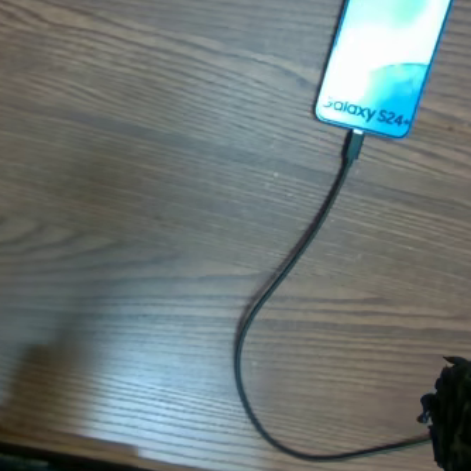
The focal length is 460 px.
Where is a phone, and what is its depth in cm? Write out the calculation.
Location: (398, 11)
Edges: (336, 37), (430, 64)
Span in pixels = √((430 - 336)² + (64 - 37)²) = 98 px
Physical span ≈ 7.4 cm
Depth = focal length × physical span / span in pixels = 460 × 7.4 / 98 = 34.7 cm
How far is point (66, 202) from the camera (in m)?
0.363
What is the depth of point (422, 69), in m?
0.340
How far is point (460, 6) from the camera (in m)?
0.339
